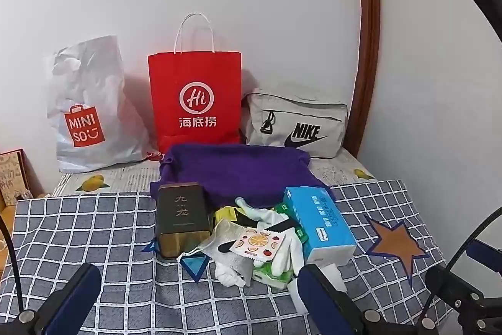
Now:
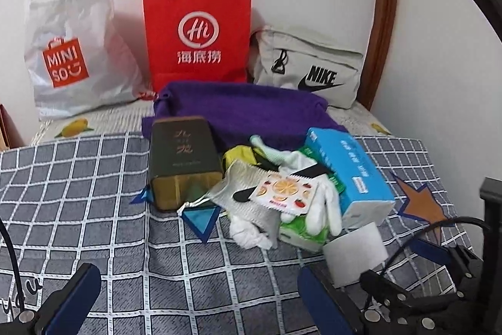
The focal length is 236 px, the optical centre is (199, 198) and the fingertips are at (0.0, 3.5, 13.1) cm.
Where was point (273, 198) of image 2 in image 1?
[247, 249]
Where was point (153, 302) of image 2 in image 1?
[157, 322]
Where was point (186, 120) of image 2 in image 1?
[184, 187]
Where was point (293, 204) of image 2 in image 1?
[262, 253]
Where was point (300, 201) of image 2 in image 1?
[268, 250]
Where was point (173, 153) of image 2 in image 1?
[174, 215]
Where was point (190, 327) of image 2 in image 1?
out of view
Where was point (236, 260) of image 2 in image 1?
[219, 294]
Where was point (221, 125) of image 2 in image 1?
[213, 188]
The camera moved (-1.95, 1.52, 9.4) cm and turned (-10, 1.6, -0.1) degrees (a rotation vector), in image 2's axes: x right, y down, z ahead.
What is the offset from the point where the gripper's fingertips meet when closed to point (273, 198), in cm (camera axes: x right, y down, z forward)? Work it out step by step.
Match in image 1: (247, 249)
Lens distortion: small
Without the rotation = (247, 249) rotated by (10, -1.6, 0.1) degrees = (239, 207)
Shift in x = 239 − 273 = -34 px
Pixels from centre = 239 − 199 = 40 px
Depth = (focal length × move right − pixels from centre × move ahead) ÷ shift = (236 × (-1.95) − 40 × 9.4) ÷ (-34) = (-460.2 − 376) ÷ (-34) = -836.2 ÷ (-34) = 24.6 cm
Right of the camera ≈ 8.1 cm
Down from the camera ≈ 0.0 cm
From the fingertips = (right, down, depth) − fingertips = (8.1, 0.0, 24.6) − (0.0, 3.5, 13.1) = (8.1, -3.5, 11.5) cm
Between the fingers? no
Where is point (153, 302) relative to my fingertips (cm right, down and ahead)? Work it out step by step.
Match in image 1: (157, 322)
Lens distortion: too large to triangulate
Estimated depth ≈ 20.1 cm
Right of the camera ≈ -4.3 cm
Down from the camera ≈ 9.6 cm
From the fingertips = (right, down, depth) − fingertips = (-4.3, 9.6, 20.1) − (0.0, 3.5, 13.1) = (-4.3, 6.1, 7.0) cm
Between the fingers? no
